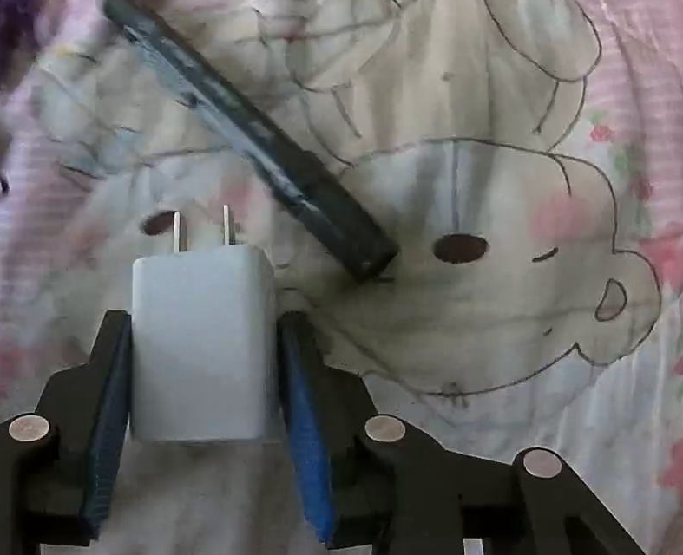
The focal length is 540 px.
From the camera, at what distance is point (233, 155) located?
15.1 cm

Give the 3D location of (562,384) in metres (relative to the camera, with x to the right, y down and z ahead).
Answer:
(0.058, 0.029, 0.128)

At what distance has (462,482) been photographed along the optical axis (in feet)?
0.27

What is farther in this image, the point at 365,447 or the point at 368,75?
the point at 368,75

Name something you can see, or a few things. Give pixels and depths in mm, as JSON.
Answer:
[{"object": "charger", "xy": [203, 343], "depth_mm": 107}]

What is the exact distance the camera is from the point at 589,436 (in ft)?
0.41

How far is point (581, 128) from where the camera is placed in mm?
137

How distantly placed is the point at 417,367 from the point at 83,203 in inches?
4.47

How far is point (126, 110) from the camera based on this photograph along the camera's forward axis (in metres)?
0.16

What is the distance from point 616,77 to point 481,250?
68mm

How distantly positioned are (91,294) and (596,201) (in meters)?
0.15

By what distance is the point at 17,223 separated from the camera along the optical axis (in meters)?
0.16

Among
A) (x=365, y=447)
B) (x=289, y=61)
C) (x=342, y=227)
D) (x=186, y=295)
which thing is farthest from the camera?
(x=289, y=61)

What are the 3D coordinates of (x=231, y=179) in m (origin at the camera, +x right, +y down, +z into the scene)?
(-0.032, -0.028, 0.150)

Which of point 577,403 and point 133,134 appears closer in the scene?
point 577,403

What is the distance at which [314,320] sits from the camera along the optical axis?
139 millimetres

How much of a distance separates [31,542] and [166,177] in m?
0.12

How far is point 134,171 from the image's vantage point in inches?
6.09
